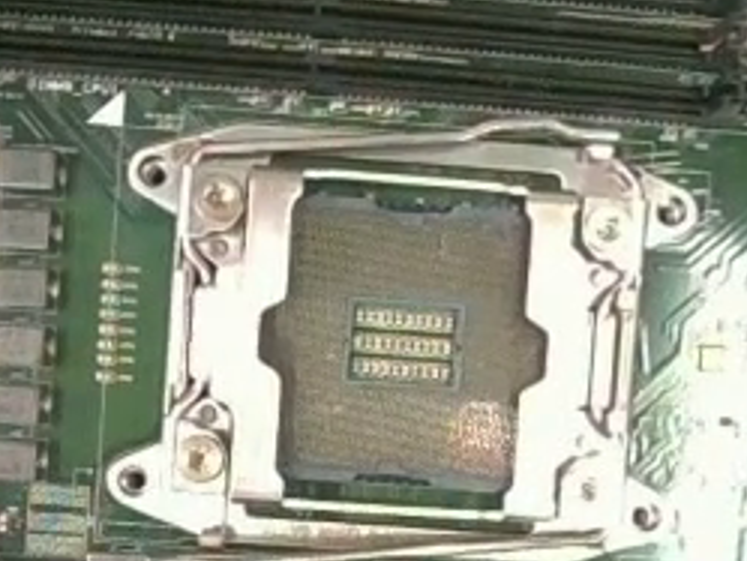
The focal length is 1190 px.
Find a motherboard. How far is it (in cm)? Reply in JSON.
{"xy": [289, 310], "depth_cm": 21.2}
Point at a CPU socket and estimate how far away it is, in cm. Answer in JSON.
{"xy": [400, 349], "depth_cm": 21.3}
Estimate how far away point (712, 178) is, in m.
0.215
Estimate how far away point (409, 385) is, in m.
0.214
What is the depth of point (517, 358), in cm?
21.3
